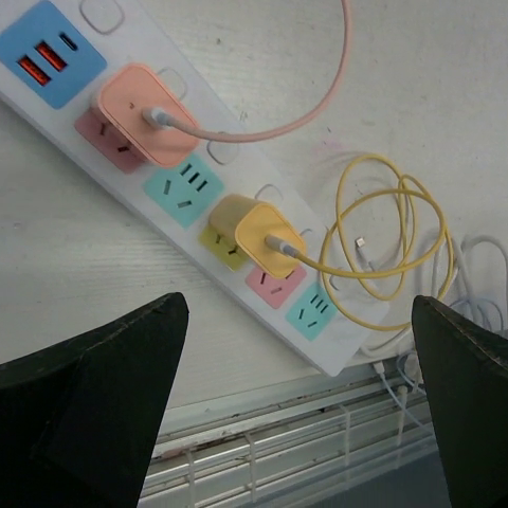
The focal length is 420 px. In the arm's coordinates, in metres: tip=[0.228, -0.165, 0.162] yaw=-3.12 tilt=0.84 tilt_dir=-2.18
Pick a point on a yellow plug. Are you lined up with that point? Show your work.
Yellow plug: pixel (243, 219)
Spot straight below the gripper: (197, 247)
Gap right in the picture ≈ 0.010 m
Gap up in the picture ≈ 0.021 m
Picture right, in the arm's axes = (cos(yaw), sin(yaw)) = (cos(-3.12), sin(-3.12)) = (-1.000, -0.022)
Picture up, in the arm's axes = (-sin(yaw), cos(yaw)) = (0.022, -1.000)
Move = gap right × picture right + gap up × picture up = 0.010 × (-1.000, -0.022) + 0.021 × (0.022, -1.000) = (-0.010, -0.021) m
Target = tip + move = (0.228, -0.165) + (-0.010, -0.021) = (0.218, -0.186) m
Length of the move = √((-0.010)² + (-0.021)²) = 0.023 m
Lined up (within 0.02 m)? 0.023 ≥ 0.02, so no
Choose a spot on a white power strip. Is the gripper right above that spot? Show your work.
White power strip: pixel (51, 53)
Spot straight below the gripper: (197, 247)
Gap right in the picture ≈ -0.062 m
Gap up in the picture ≈ 0.098 m
Picture right, in the arm's axes = (cos(yaw), sin(yaw)) = (cos(-3.12), sin(-3.12)) = (-1.000, -0.022)
Picture up, in the arm's axes = (-sin(yaw), cos(yaw)) = (0.022, -1.000)
Move = gap right × picture right + gap up × picture up = -0.062 × (-1.000, -0.022) + 0.098 × (0.022, -1.000) = (0.064, -0.097) m
Target = tip + move = (0.228, -0.165) + (0.064, -0.097) = (0.292, -0.262) m
Length of the move = √(0.064² + (-0.097)²) = 0.116 m
Lined up (within 0.02 m)? 0.116 ≥ 0.02, so no
